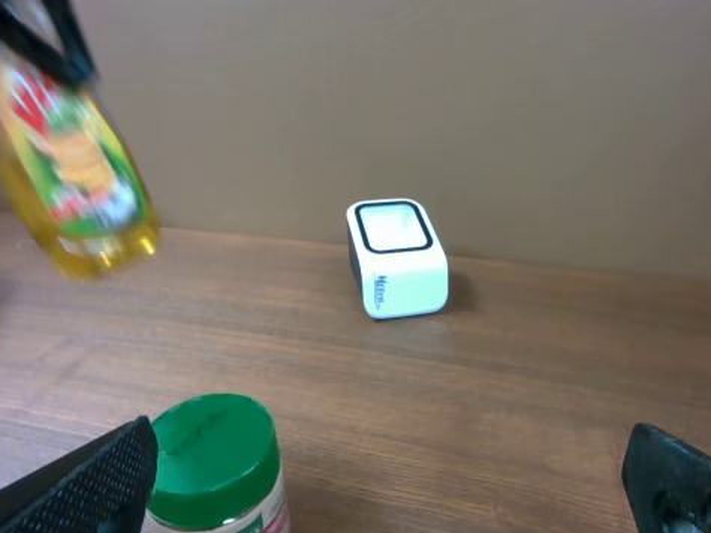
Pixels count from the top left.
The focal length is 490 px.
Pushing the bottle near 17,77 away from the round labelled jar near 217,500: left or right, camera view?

left

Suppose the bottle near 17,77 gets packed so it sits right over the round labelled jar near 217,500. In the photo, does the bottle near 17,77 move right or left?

right

